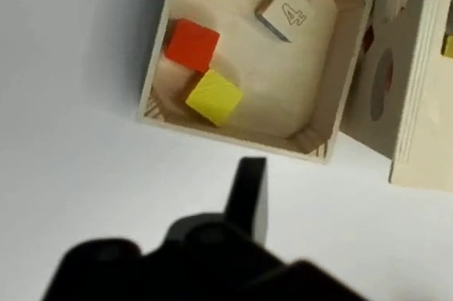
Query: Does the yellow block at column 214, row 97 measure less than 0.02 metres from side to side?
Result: No.
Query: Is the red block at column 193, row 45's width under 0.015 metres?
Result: No.
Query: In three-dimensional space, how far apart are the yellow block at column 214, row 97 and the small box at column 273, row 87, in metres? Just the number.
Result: 0.055
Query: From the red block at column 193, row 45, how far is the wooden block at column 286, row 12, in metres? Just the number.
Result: 0.069
